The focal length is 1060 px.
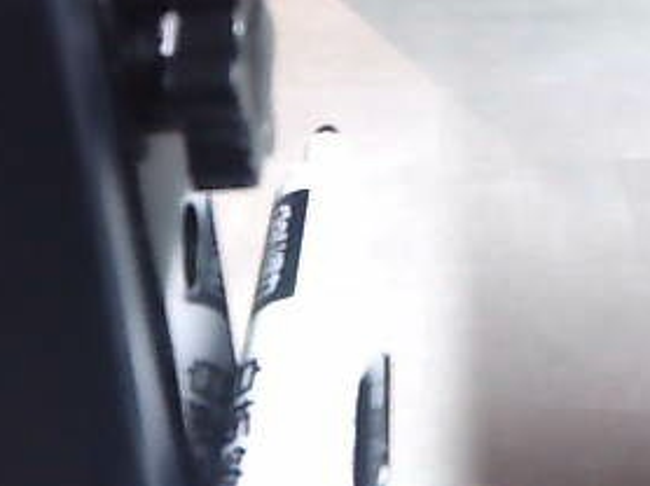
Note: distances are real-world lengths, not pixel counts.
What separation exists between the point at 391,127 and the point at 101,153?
6.103ft

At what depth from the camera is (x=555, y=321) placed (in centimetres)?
145.6

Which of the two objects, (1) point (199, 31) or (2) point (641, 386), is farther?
(2) point (641, 386)

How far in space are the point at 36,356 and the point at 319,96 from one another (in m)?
1.97

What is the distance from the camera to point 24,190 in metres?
0.09

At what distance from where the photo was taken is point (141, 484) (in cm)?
10.2

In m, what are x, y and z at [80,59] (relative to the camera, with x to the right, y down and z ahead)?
(-0.018, -0.014, 0.080)

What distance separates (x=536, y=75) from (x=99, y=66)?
2.04 metres

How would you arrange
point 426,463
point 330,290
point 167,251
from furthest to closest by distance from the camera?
point 426,463, point 330,290, point 167,251

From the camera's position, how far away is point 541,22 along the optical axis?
7.407 feet

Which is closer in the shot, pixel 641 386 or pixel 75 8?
pixel 75 8

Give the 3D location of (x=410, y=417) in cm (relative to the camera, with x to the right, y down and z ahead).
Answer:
(10.6, 21.4, 134.1)

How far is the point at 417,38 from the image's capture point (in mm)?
2236

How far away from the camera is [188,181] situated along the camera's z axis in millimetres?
100

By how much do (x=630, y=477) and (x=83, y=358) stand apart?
122.5cm

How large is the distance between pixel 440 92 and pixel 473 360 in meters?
0.76

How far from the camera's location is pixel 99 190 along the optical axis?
85 mm

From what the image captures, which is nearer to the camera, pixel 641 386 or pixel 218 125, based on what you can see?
pixel 218 125

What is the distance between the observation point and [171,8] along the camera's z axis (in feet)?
0.30

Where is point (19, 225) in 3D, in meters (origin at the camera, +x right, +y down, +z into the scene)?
(-0.025, -0.001, 0.087)

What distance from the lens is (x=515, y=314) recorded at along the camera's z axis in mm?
1477

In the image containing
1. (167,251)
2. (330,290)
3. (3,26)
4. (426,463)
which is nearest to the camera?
(3,26)
